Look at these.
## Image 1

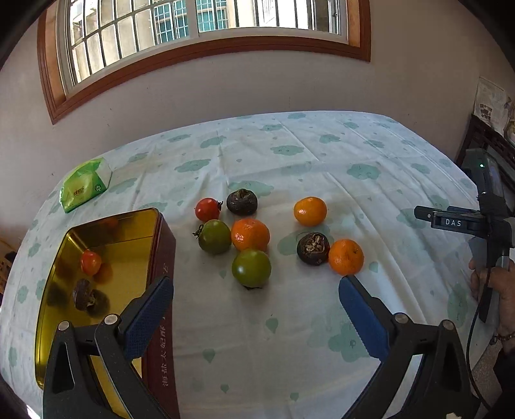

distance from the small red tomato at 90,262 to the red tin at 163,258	12.1cm
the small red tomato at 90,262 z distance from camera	18.4cm
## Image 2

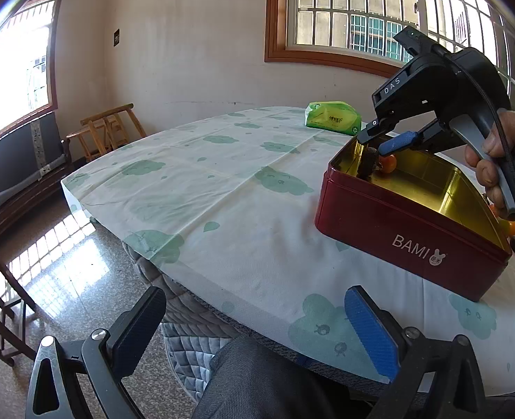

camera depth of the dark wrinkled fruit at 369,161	23.2cm
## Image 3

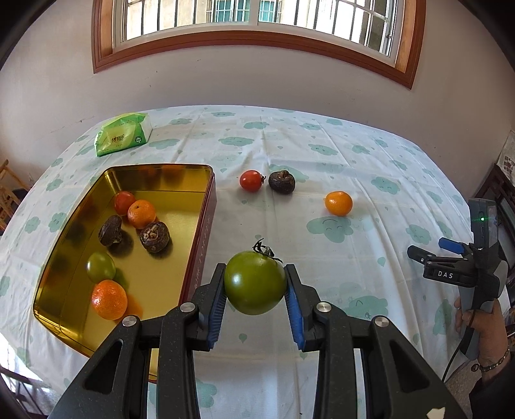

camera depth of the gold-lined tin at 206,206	19.8cm
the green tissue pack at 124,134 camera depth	33.4cm
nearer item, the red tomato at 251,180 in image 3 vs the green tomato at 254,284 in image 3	The green tomato
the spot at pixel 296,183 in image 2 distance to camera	22.4cm
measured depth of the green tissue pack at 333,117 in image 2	44.3cm
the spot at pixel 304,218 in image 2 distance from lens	17.3cm
